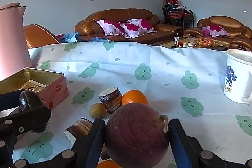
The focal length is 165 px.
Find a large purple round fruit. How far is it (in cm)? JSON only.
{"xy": [137, 136], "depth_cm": 9.7}
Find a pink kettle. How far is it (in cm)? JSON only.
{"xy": [4, 39], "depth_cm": 34.6}
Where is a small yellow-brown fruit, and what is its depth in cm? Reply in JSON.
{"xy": [97, 110], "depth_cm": 26.1}
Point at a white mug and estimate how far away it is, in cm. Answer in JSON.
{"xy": [243, 80], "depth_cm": 27.9}
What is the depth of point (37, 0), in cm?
201.0
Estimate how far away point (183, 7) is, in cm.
383.9
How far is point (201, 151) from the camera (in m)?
0.076
